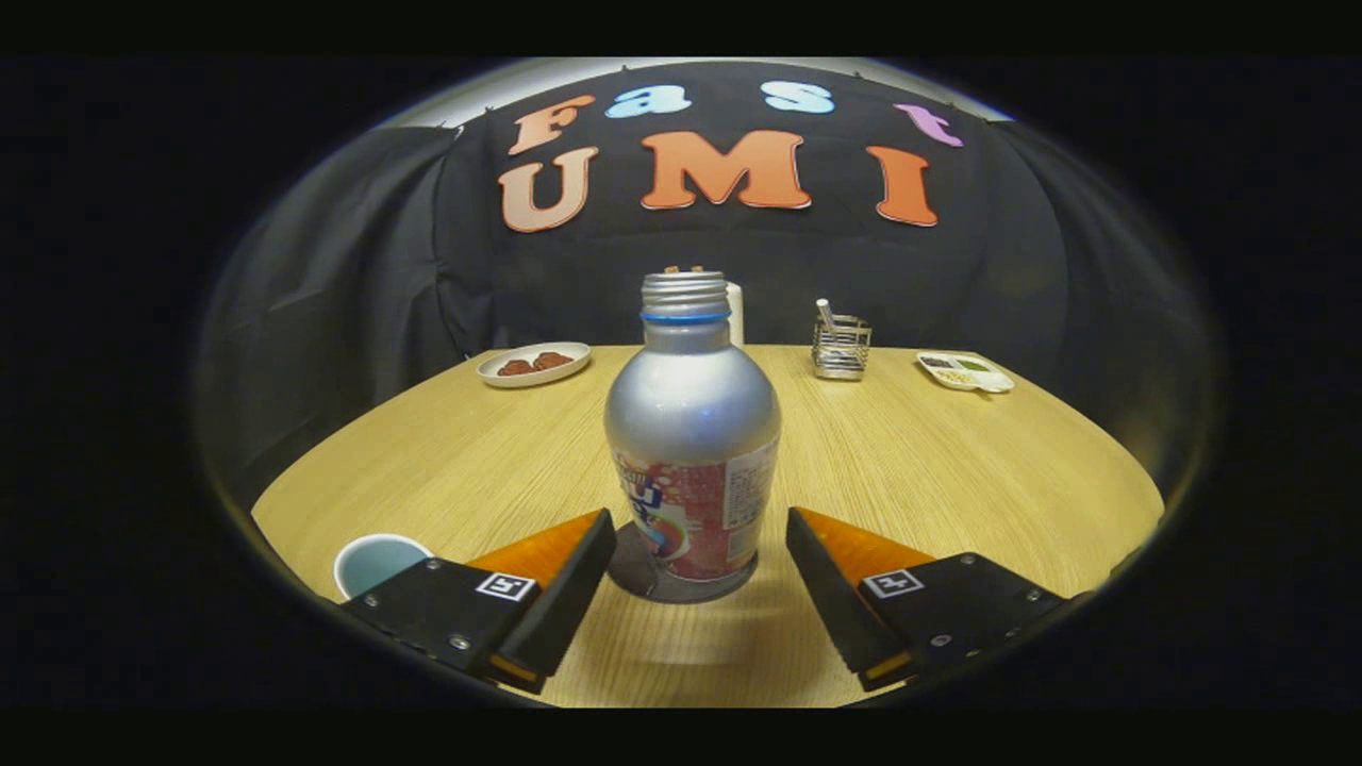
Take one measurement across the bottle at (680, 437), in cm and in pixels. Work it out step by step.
True span ≈ 6.6 cm
Opposite edges: (607, 437), (779, 437)
Span in pixels = 779 - 607 = 172 px
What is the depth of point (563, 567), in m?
0.09
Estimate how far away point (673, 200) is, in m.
0.68
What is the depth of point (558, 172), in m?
0.69
